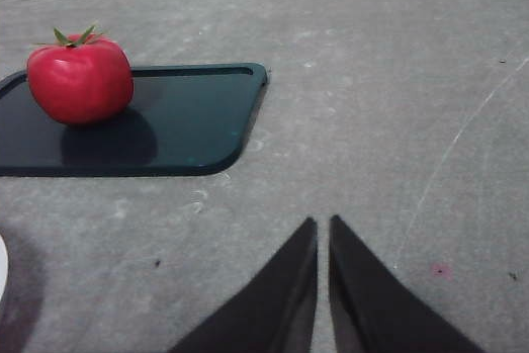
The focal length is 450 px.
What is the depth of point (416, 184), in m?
0.303
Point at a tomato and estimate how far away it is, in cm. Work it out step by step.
Pixel: (80, 78)
Opposite edges: (75, 34), (85, 124)
Size in the image = √((85 - 75)² + (124 - 34)²) = 91 px
Actual size ≈ 7.4 cm
Distance from the camera = focal length · actual size / size in the image = 450 · 7.4 / 91 = 36.6 cm
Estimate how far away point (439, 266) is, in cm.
24.8
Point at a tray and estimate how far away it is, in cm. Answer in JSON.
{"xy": [185, 123], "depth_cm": 37.5}
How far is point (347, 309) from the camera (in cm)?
9.0
